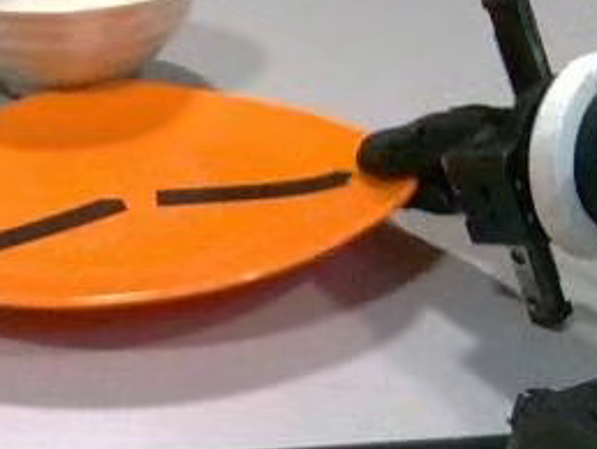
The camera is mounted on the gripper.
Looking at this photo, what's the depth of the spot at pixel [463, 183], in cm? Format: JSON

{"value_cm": 33.3}

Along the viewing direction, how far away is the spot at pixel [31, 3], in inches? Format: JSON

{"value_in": 20.3}

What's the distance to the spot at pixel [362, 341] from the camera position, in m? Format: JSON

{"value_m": 0.329}

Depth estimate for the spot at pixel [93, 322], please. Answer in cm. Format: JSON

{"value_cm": 32.6}

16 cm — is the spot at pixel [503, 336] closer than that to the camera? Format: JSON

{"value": false}

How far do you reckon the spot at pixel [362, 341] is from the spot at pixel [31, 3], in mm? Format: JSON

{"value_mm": 296}

